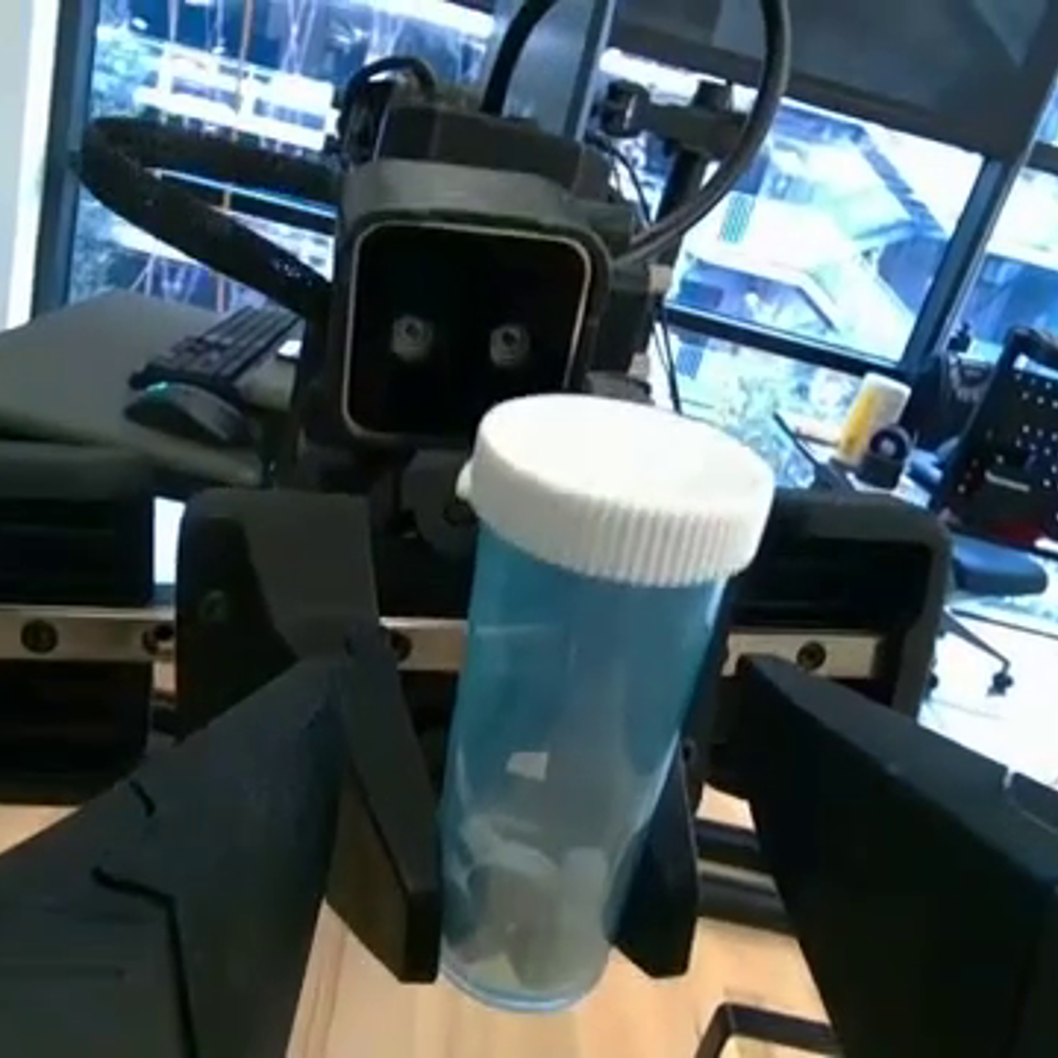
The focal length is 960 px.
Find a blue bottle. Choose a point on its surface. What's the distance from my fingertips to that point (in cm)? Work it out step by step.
Where the fingertips would meet: pixel (555, 690), depth ≈ 10.9 cm
Blue bottle: pixel (615, 495), depth ≈ 8.0 cm
Ahead = object depth - fingertip depth = 8.0 - 10.9 = -2.9 cm
Right of the fingertips ≈ 0.2 cm
Down from the fingertips ≈ -2.1 cm
Straight-line distance = √(ahead² + right² + down²) = √((-2.9)² + 0.2² + (-2.1)²) = 3.6 cm
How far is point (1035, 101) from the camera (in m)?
3.253
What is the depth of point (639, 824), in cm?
9.8
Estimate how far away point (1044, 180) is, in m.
3.345
